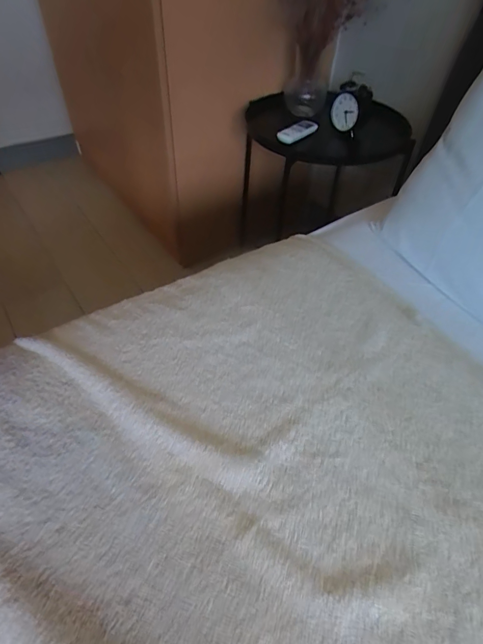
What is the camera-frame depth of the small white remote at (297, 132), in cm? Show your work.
Edge pixels: (278, 141), (316, 122)
Real size parallel to the image plane ≈ 10.5 cm
Apparent size = √((316 − 278)² + (141 − 122)²) = 42 px
Focal length ≈ 390 px
Distance from the camera = focal length × real size ÷ apparent size = 390 × 10.5 ÷ 42 = 97.5 cm
